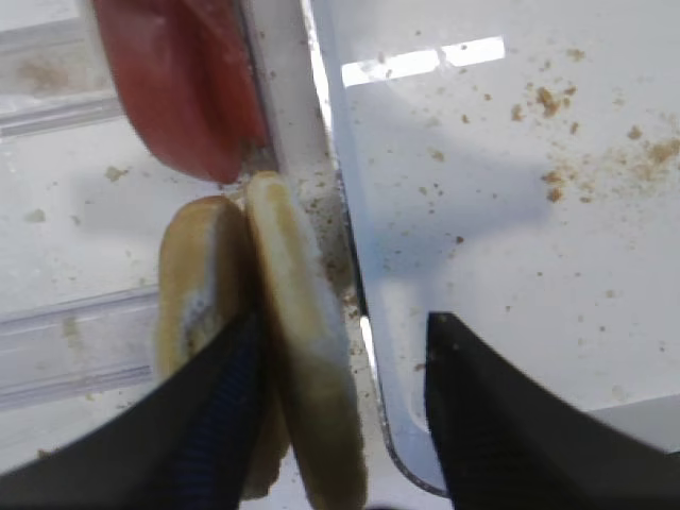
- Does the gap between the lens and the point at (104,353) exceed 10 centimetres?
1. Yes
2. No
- 1.
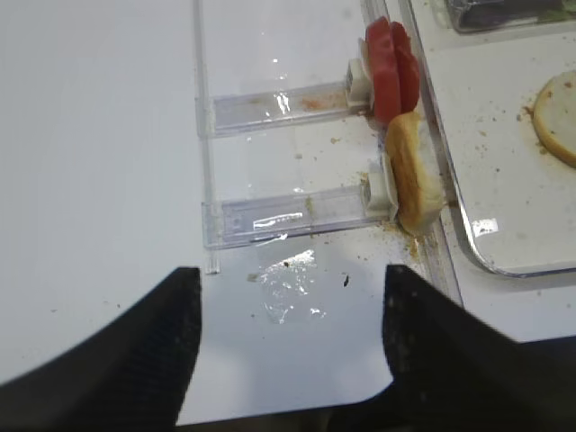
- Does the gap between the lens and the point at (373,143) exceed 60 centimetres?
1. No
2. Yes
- 1.
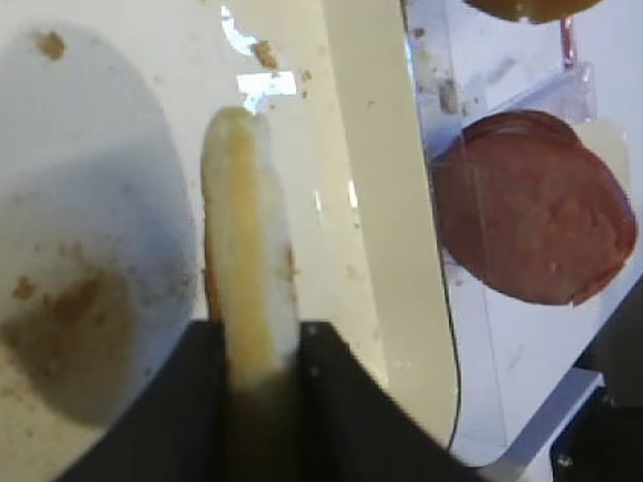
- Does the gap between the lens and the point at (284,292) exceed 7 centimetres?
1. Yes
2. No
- 1.
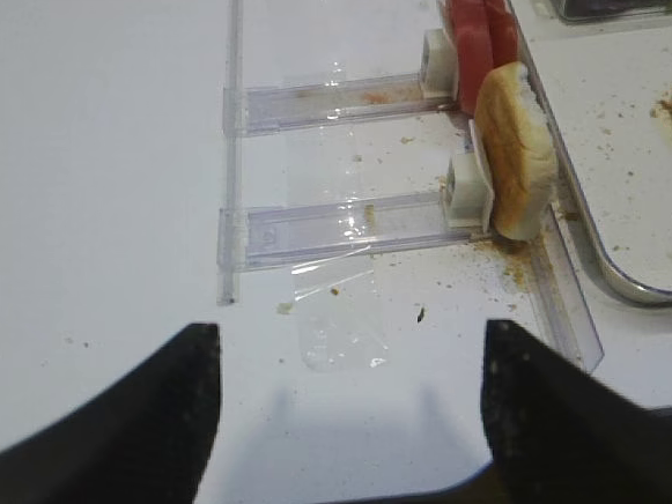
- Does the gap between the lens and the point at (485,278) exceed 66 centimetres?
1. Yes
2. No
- 2.
